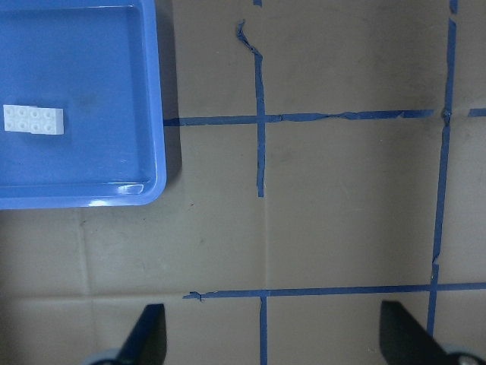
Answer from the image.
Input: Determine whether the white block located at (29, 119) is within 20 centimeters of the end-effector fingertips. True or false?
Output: False.
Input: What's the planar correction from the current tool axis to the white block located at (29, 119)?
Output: Left: 27.6 centimeters; up: 10.4 centimeters.
